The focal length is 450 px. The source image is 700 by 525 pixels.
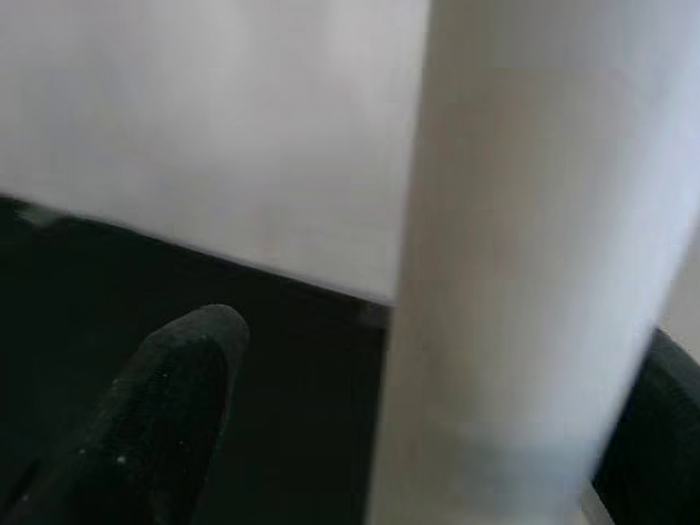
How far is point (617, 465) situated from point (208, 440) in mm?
65

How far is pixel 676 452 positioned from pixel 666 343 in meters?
0.016

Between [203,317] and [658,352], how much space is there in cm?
7.7

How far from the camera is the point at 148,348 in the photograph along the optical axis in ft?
0.242

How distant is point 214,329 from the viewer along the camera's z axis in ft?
0.275

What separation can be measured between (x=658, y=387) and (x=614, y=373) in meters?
0.012

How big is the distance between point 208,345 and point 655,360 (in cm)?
7.1

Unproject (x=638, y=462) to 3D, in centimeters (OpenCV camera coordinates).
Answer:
(4.2, 2.9, 6.6)

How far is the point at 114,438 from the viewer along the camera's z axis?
0.193 ft

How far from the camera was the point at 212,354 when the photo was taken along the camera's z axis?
0.079m

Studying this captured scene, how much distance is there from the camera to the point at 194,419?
0.233ft

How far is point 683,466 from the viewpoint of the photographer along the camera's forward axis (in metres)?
0.062

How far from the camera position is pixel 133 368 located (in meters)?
0.070

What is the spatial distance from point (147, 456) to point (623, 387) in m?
0.071

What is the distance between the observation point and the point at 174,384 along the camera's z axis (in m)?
0.069

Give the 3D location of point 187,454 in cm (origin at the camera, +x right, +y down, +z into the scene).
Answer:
(-2.5, 2.9, 6.9)

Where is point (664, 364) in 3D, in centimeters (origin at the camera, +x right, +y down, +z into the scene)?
(4.6, 1.5, 6.6)

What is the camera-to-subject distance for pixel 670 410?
6.3cm
